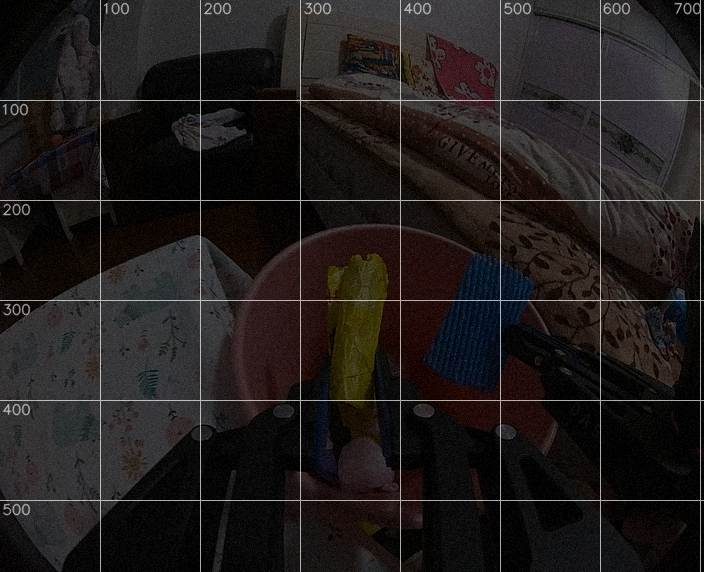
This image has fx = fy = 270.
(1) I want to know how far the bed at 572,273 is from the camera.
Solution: 28.1 cm or so.
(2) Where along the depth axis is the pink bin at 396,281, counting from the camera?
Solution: Maybe 25.8 cm.
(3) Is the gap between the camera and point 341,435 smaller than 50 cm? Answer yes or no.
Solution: yes
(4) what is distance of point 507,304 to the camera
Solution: I'd say 16.5 cm.
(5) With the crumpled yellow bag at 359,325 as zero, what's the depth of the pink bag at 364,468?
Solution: That's about 11.2 cm.
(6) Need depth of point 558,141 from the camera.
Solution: Around 170.3 cm.
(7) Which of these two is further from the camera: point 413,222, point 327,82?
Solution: point 327,82
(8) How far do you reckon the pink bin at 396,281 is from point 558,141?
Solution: Close to 276.3 cm.
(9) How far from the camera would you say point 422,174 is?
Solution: Around 44.8 cm.
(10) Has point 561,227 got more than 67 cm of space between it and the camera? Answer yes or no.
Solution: no
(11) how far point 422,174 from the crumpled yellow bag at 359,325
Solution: Estimated: 41.9 cm.
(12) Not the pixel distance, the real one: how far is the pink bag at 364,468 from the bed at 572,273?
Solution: 35.5 cm or so.
